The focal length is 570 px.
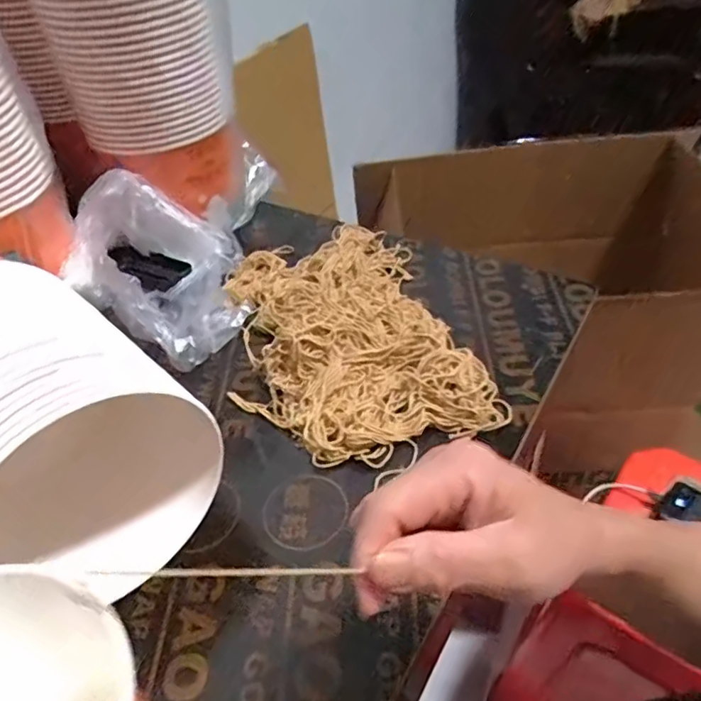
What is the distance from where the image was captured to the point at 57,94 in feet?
2.003

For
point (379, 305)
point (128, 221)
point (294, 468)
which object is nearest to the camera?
point (294, 468)

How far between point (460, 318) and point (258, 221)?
0.328 meters

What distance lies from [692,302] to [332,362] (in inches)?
21.63

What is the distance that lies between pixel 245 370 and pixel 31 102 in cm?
33.6

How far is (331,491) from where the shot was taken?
437mm

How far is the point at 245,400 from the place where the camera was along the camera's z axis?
509 millimetres

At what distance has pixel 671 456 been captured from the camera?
80.7 cm

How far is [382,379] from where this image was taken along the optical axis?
0.502m

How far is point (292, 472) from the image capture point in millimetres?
453

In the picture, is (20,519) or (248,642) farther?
(20,519)

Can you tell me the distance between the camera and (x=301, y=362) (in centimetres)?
49.6

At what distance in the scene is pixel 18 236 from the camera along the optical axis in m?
0.552

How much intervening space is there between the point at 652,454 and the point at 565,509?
0.636m

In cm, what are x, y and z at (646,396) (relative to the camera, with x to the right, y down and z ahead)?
(47.8, 7.5, 91.8)

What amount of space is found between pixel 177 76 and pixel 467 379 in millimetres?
437

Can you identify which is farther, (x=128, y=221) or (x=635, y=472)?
(x=635, y=472)

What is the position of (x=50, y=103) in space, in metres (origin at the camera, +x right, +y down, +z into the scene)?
(-0.328, -0.269, 0.620)

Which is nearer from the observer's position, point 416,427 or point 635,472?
point 416,427

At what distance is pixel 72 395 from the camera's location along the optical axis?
315 mm

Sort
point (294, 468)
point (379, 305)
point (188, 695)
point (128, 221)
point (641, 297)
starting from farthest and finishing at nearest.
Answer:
1. point (641, 297)
2. point (128, 221)
3. point (379, 305)
4. point (294, 468)
5. point (188, 695)

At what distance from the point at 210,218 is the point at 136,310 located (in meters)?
0.204

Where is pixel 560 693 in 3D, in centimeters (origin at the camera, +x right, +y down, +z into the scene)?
(31.9, 51.9, 86.0)
